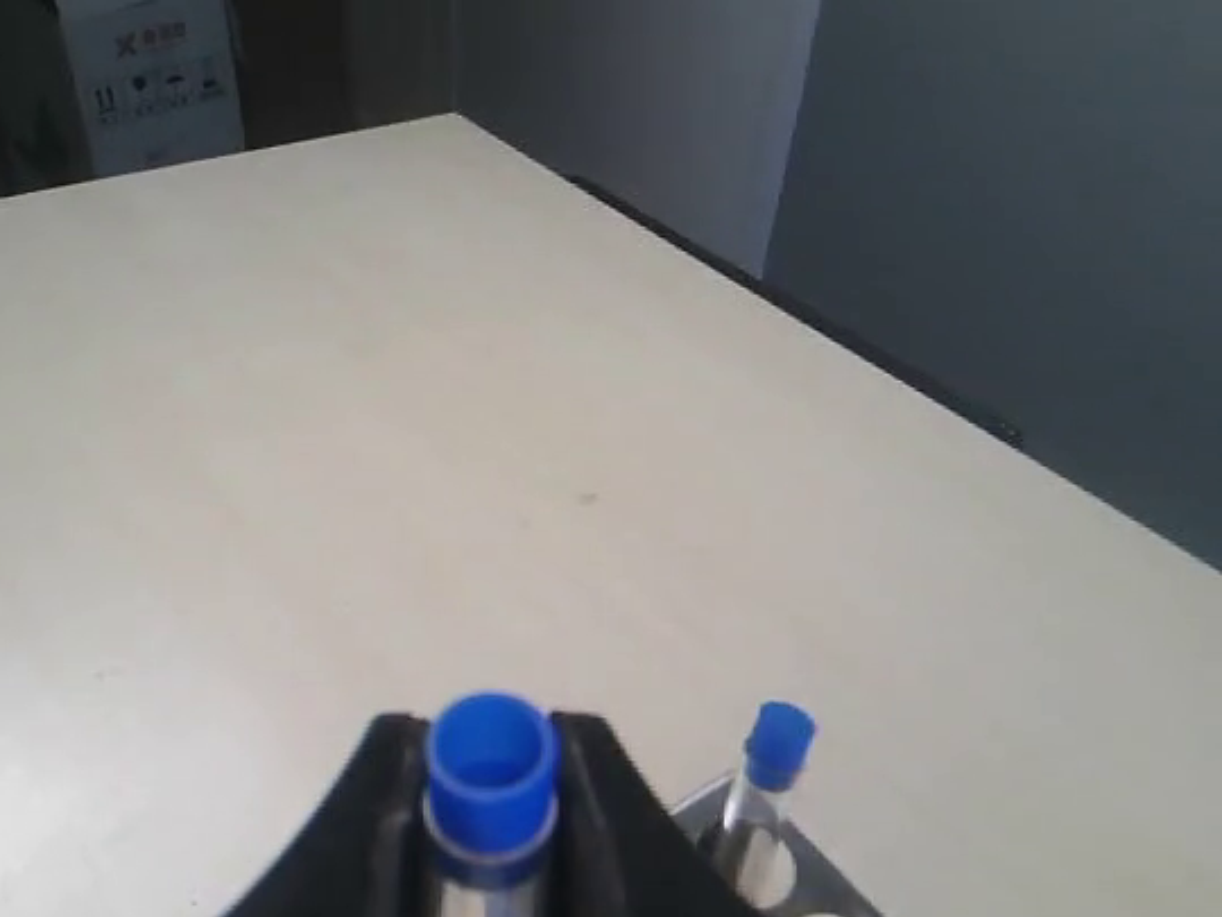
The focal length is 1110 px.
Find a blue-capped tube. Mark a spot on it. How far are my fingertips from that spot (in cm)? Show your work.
Where the fingertips would meet: at (490, 793), depth ≈ 12.0 cm
Blue-capped tube: at (489, 802), depth ≈ 9.8 cm
Forward = object depth - fingertip depth = 9.8 - 12.0 = -2.2 cm
Right of the fingertips ≈ 0.0 cm
Down from the fingertips ≈ -0.5 cm
Straight-line distance = sqrt(forward^2 + right^2 + down^2) = sqrt((-2.2)^2 + 0.0^2 + (-0.5)^2) = 2.3 cm
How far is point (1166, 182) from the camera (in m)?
0.706
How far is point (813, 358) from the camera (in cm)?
56.8
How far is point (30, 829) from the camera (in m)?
0.336
